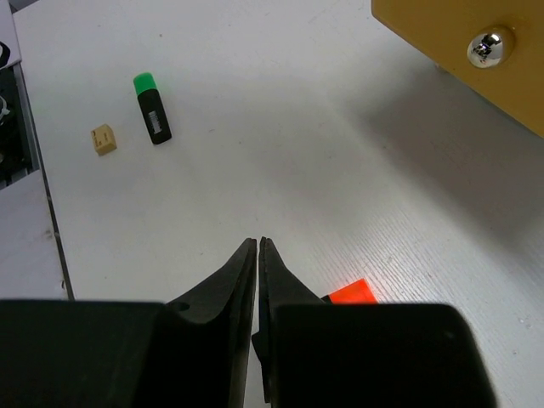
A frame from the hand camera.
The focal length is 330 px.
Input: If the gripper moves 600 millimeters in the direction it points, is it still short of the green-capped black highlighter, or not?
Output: Nope.
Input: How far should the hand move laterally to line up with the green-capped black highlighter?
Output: Left: 142 millimeters.
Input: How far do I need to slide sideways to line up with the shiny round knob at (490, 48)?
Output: Right: 126 millimeters.
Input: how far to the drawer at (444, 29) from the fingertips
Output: Roughly 191 millimeters.
